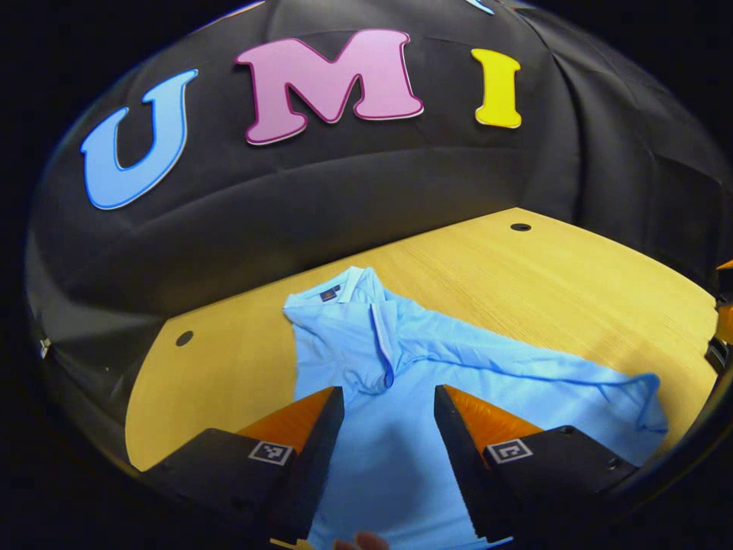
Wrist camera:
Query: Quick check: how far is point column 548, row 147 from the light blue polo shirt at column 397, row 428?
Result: Around 0.878 metres.
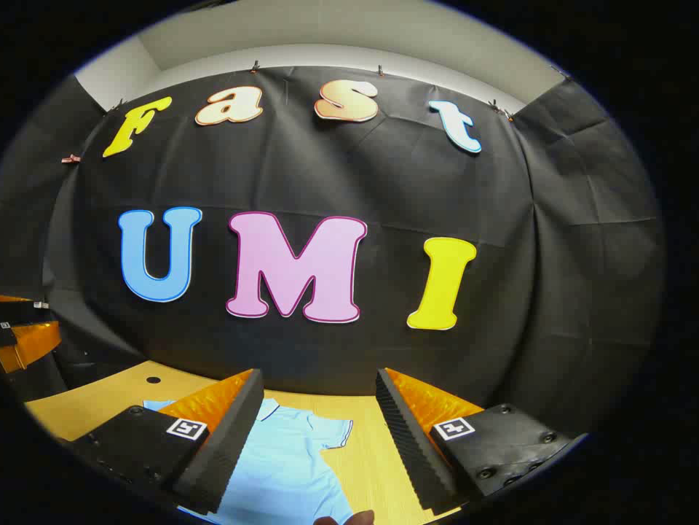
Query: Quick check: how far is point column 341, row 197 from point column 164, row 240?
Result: Around 0.529 metres.
